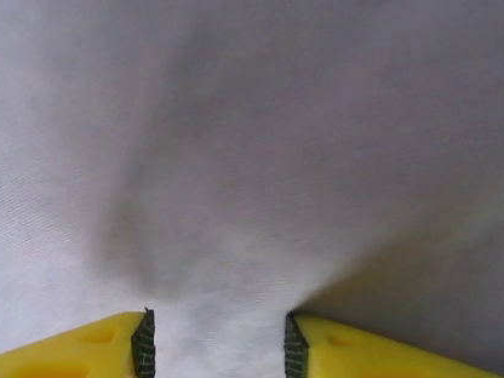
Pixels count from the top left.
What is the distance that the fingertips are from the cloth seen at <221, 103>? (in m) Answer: From the fingertips, the distance to the cloth seen at <221, 103> comes to 0.048 meters.
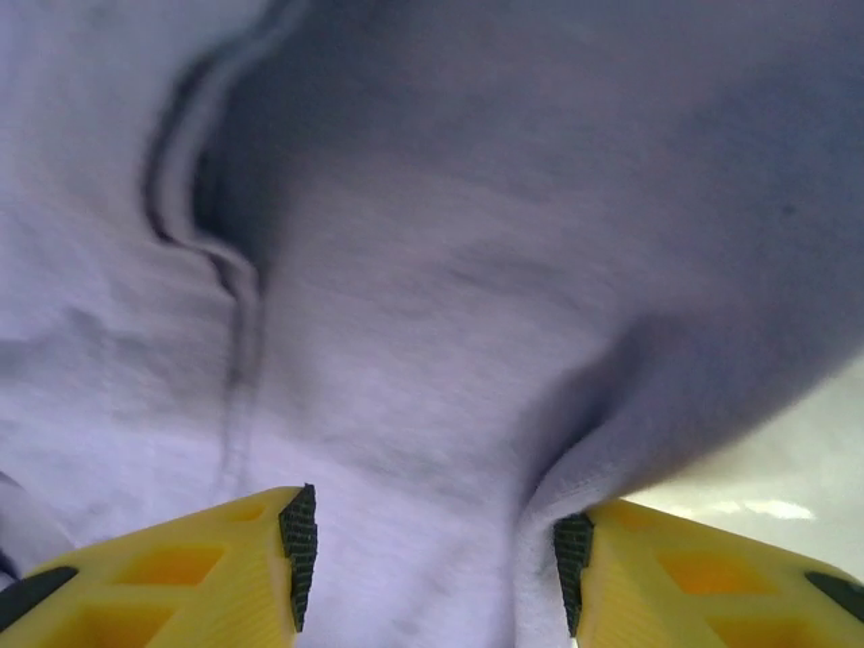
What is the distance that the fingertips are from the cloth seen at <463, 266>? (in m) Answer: From the fingertips, the distance to the cloth seen at <463, 266> comes to 0.044 meters.
